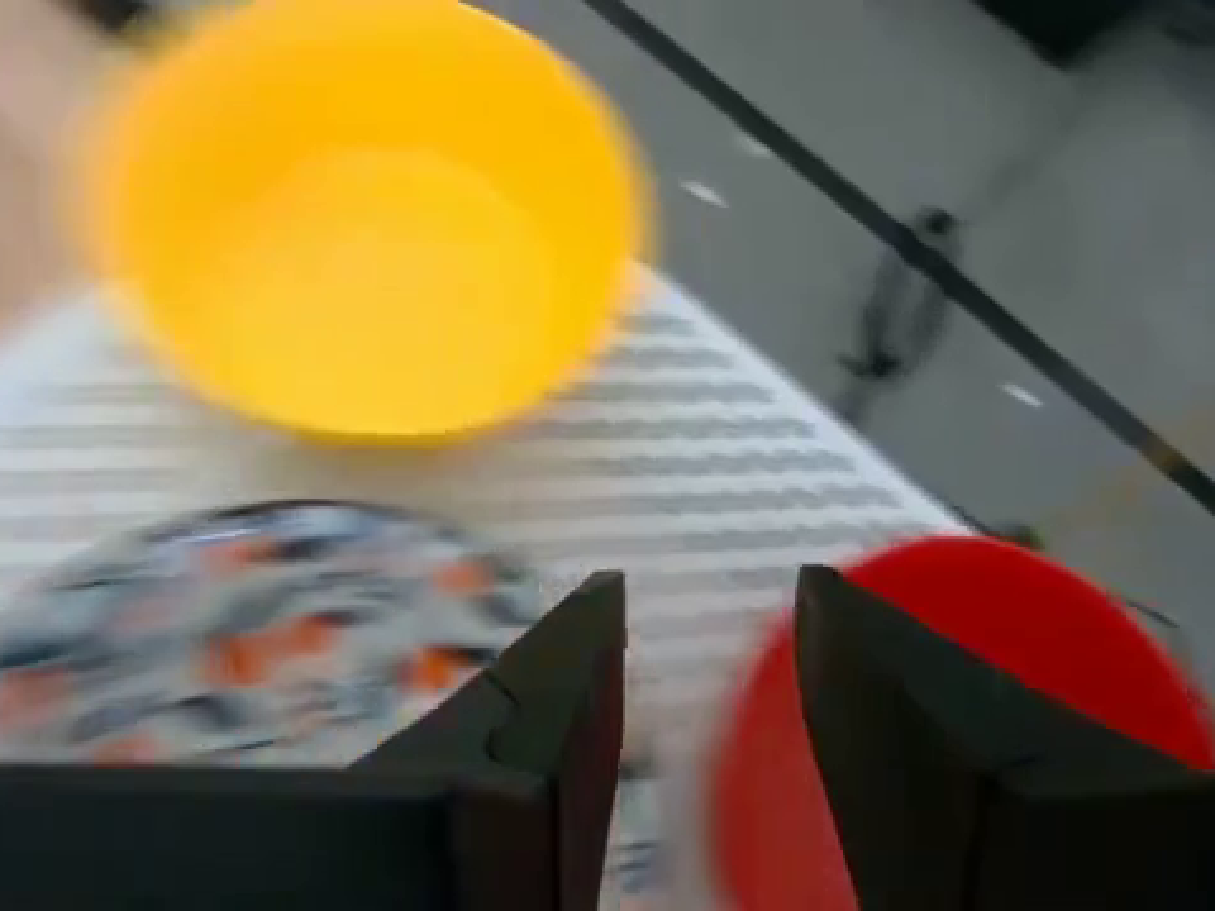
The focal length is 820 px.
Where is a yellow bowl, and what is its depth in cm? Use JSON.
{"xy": [370, 216], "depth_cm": 22.5}
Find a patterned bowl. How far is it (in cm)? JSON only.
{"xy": [191, 621], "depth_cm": 16.3}
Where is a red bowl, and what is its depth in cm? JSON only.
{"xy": [1021, 628], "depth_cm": 19.4}
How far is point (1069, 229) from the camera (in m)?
1.759
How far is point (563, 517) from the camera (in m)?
0.218
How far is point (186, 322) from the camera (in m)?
0.183
